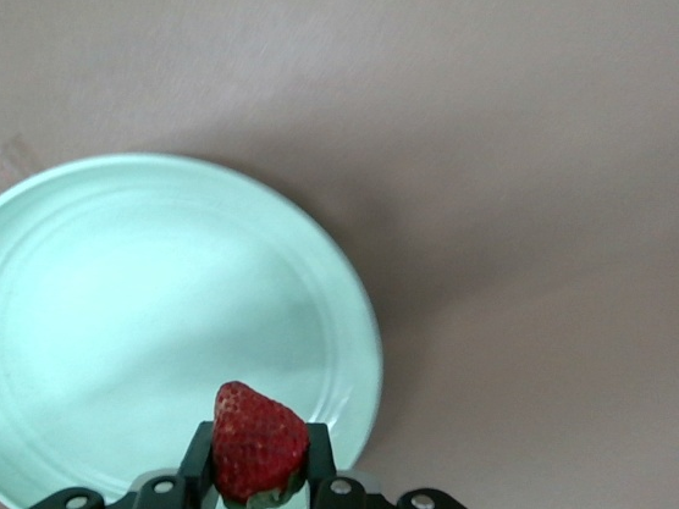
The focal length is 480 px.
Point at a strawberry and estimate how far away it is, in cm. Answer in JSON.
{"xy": [258, 443], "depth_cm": 13.3}
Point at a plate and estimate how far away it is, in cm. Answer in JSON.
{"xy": [81, 328], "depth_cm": 22.1}
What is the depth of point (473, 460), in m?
0.254
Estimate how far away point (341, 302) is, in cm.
20.6
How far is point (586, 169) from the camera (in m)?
0.211
